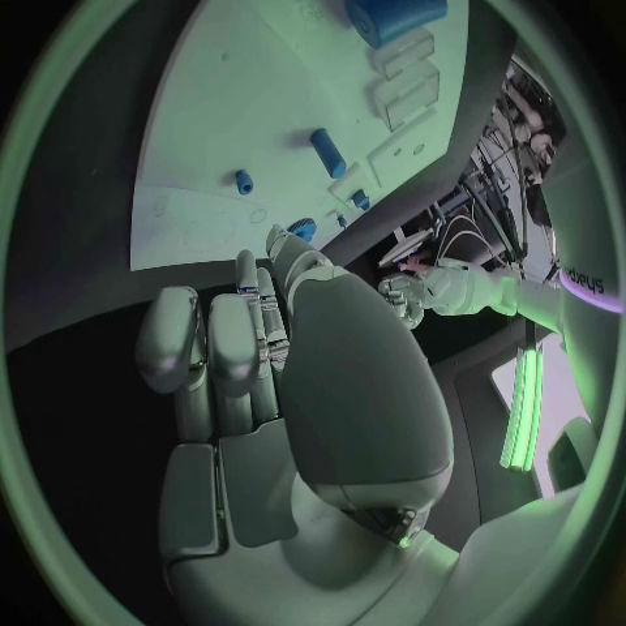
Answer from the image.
### Hey, which is nearer the camera, the spot at pixel column 194, row 275 or the spot at pixel column 433, row 183?
The closer one is the spot at pixel column 194, row 275.

### Judging from the image, how far is the spot at pixel column 155, row 230 from the spot at pixel column 397, row 154?
About 31.6 cm apart.

### Judge whether the spot at pixel column 264, row 150 lies more than 7 cm away from the camera.
yes

### How far apart are the spot at pixel column 194, row 275 and the spot at pixel column 222, row 268 in real space, point to point?
approx 4.6 cm

### Could you work out the distance between the spot at pixel column 264, row 150 and the spot at pixel column 433, row 183?
My estimate is 49.8 cm.

